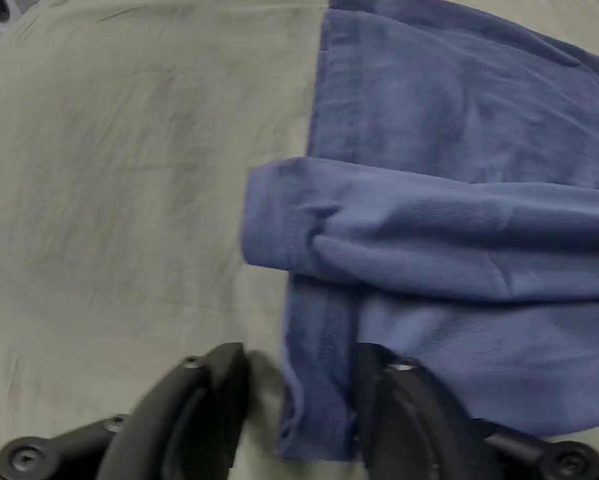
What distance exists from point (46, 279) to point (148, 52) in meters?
0.183

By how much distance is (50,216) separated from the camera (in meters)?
0.139

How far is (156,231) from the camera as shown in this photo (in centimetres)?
13.1

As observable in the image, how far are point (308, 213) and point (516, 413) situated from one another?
6.39 inches

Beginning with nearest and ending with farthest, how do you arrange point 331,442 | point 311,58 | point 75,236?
point 331,442 → point 75,236 → point 311,58

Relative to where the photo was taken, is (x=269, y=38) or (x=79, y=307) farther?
(x=269, y=38)

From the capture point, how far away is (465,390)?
0.119 m

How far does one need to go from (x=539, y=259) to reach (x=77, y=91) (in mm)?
349

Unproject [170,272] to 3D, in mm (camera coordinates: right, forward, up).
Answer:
(-56, 123, -15)

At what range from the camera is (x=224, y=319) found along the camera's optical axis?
0.377 ft

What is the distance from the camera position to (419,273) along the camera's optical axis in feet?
0.447

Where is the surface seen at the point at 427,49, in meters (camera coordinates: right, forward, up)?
(0.084, 0.157, 0.123)

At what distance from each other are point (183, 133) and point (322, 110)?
7.8cm

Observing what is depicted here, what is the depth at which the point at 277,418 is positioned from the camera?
128mm

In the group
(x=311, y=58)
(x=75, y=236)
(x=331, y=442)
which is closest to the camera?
(x=331, y=442)

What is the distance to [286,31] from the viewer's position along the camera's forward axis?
18.2cm

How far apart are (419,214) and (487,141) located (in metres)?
0.058

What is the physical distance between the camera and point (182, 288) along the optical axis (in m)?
0.120

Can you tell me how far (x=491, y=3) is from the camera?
20.4 centimetres

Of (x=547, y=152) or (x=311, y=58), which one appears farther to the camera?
(x=311, y=58)

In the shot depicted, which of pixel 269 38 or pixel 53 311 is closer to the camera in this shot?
pixel 53 311

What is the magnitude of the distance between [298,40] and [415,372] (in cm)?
20.8

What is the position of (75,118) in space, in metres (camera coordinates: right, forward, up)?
(-0.166, 0.169, 0.086)
